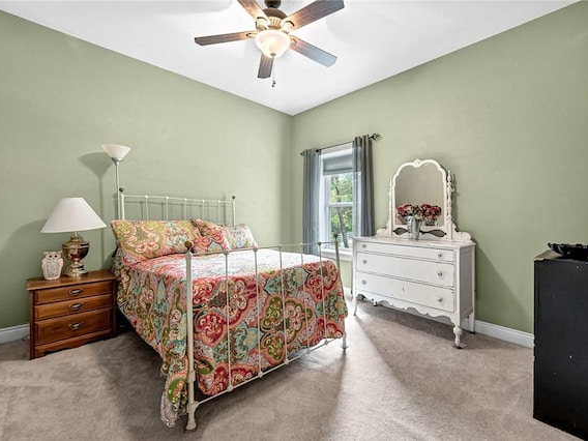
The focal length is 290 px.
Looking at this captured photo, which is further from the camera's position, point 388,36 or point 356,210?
point 356,210

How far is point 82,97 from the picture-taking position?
2865 mm

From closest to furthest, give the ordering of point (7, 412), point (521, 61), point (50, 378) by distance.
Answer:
point (7, 412), point (50, 378), point (521, 61)

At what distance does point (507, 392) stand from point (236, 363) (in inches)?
67.7

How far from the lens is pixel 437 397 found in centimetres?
176

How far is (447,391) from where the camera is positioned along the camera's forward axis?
180cm

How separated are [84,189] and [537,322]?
148 inches

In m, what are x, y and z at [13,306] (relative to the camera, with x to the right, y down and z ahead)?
(-2.45, 0.76, 2.58)

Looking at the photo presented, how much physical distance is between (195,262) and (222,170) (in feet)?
6.05

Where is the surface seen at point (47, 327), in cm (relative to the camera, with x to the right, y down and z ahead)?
(-194, 84, 231)

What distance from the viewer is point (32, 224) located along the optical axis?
2.63m

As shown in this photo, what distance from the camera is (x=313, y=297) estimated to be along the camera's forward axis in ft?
7.09

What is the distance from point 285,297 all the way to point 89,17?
9.52 ft

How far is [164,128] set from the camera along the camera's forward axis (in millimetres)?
3376

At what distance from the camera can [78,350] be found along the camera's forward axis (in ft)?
7.86

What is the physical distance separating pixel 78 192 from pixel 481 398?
12.2ft

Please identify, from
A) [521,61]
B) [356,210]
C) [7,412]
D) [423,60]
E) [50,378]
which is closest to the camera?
[7,412]

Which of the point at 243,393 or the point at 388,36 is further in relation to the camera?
the point at 388,36

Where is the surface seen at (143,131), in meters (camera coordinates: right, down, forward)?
(-1.67, -0.99, 3.23)

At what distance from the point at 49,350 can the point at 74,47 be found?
9.03 ft

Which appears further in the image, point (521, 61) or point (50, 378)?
point (521, 61)

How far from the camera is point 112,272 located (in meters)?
2.82

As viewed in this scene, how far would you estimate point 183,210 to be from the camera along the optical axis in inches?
138
